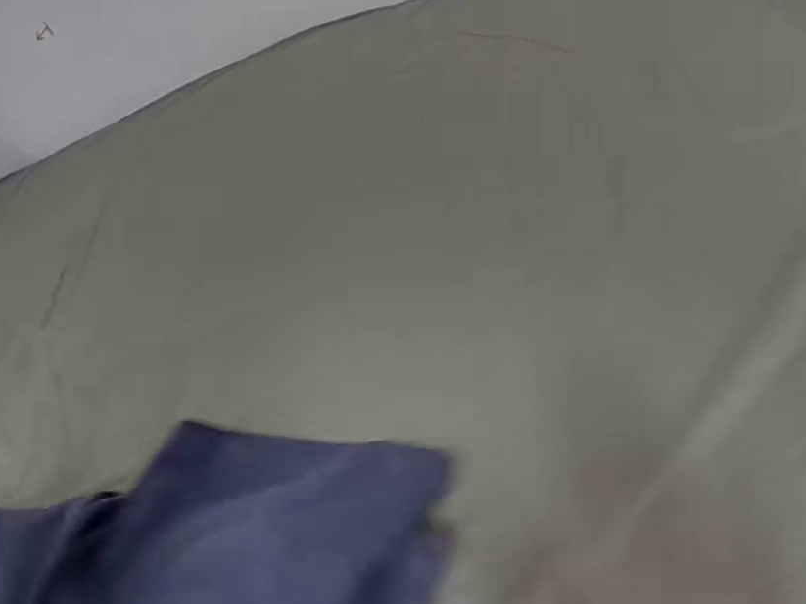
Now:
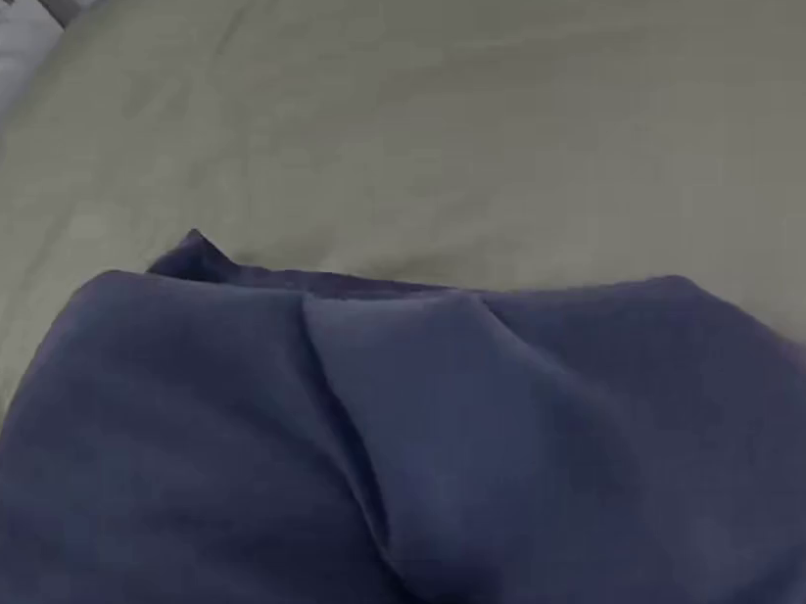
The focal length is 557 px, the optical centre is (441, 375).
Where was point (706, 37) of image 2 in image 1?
[293, 310]
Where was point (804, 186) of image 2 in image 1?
[307, 407]
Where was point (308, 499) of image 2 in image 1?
[82, 578]
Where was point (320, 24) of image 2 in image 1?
[110, 298]
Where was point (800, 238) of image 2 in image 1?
[295, 438]
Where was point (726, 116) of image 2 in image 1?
[282, 370]
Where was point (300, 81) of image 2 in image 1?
[95, 349]
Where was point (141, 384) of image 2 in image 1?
[17, 537]
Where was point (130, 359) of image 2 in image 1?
[11, 527]
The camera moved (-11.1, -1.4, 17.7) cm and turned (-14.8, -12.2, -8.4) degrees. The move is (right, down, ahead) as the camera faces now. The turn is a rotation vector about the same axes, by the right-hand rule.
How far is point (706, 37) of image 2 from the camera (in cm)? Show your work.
Same point in image 1: (293, 310)
Lens distortion: too large to triangulate
Estimated depth ≈ 17.4 cm
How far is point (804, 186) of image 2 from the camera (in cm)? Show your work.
Same point in image 1: (307, 407)
Lens distortion: too large to triangulate
Estimated depth ≈ 13.4 cm
